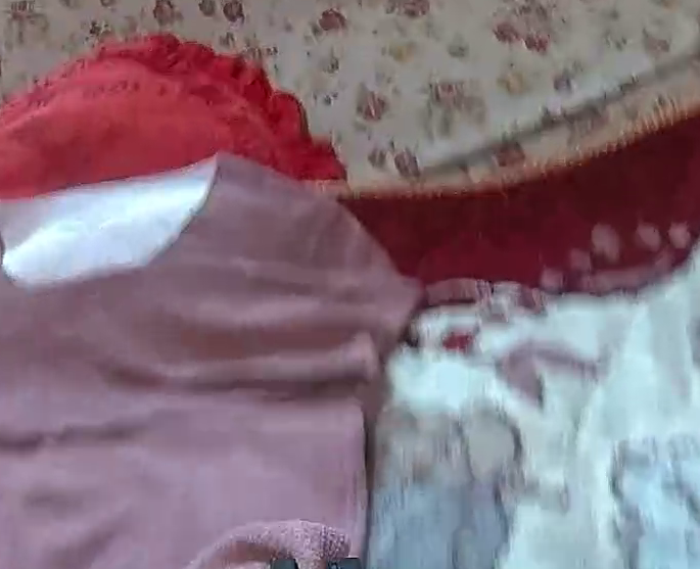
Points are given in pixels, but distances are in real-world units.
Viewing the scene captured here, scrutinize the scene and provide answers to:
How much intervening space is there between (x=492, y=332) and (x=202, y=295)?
0.18m

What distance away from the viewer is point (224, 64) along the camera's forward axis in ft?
1.72

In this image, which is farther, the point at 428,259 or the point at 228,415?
the point at 428,259

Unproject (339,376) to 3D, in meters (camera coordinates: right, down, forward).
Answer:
(-0.005, 0.050, 0.340)

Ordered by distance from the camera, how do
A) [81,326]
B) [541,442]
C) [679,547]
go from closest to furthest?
[679,547], [541,442], [81,326]

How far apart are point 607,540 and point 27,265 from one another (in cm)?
40.5

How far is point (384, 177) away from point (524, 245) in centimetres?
13.0

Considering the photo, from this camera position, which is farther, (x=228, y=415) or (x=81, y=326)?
(x=81, y=326)

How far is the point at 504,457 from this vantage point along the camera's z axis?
28.3 centimetres

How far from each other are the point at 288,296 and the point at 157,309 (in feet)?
0.27

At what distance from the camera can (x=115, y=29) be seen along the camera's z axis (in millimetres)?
562

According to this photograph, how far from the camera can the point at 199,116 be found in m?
0.47

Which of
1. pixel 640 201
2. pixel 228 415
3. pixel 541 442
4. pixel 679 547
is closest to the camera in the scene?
pixel 679 547

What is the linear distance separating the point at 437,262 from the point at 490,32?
236 millimetres

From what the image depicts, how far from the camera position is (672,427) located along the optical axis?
0.930 feet

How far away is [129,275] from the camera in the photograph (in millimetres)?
397

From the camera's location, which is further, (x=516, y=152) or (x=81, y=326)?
(x=516, y=152)

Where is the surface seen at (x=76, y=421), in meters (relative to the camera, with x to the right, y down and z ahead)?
(-0.164, 0.078, 0.347)

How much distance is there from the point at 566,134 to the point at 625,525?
0.35 meters

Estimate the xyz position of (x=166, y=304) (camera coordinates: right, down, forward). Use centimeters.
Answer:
(-11.5, 1.1, 38.7)

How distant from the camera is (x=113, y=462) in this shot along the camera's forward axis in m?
0.31

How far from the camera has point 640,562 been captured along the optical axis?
0.22 metres

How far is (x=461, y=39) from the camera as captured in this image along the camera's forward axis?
530mm
